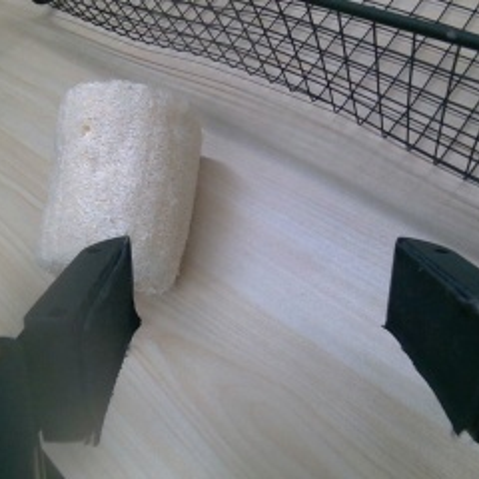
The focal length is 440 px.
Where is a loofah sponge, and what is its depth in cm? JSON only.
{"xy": [130, 134], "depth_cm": 17.2}
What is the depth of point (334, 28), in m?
0.23
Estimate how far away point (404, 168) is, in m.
0.18
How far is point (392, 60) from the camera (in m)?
0.21
